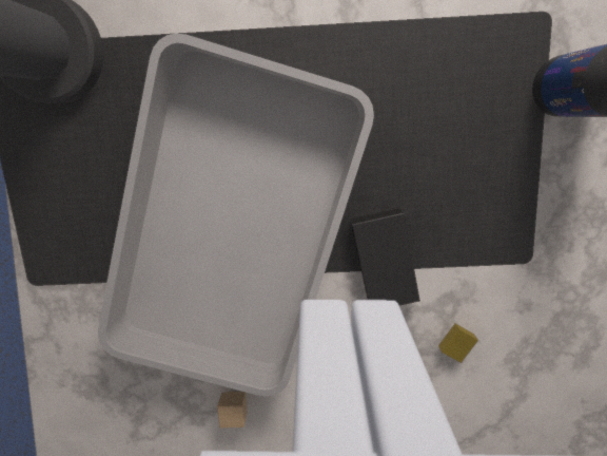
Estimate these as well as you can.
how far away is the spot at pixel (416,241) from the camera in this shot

approximately 40.8 cm

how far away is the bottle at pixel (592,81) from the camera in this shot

approximately 29.1 cm

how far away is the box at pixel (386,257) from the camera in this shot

approximately 39.0 cm

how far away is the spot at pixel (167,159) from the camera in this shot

approximately 39.0 cm

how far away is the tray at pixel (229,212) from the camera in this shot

approximately 40.1 cm

